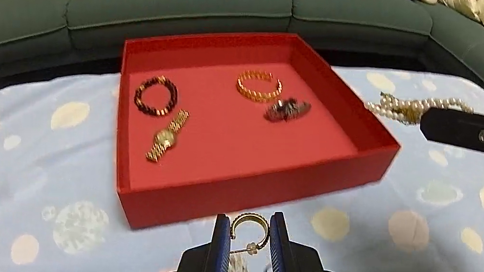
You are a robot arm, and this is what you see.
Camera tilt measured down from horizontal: 42 degrees
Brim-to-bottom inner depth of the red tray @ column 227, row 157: 4.7 centimeters
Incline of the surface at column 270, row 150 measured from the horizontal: 1 degree
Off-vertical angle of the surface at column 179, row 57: 4 degrees
